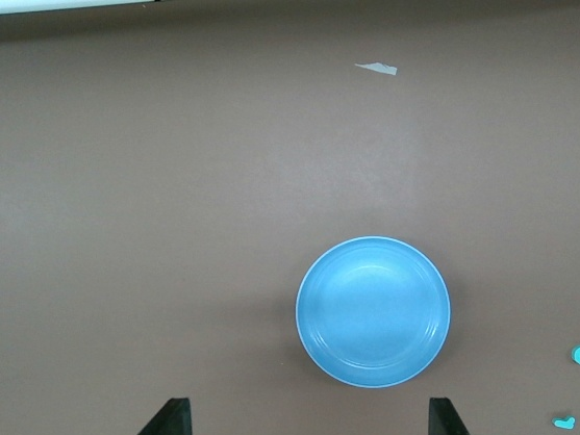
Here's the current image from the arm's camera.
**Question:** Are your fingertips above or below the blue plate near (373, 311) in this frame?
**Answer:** below

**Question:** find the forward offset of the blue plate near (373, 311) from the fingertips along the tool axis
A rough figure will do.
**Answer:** 37 cm

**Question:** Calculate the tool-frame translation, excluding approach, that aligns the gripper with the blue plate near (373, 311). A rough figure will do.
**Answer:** right: 6 cm and down: 5 cm

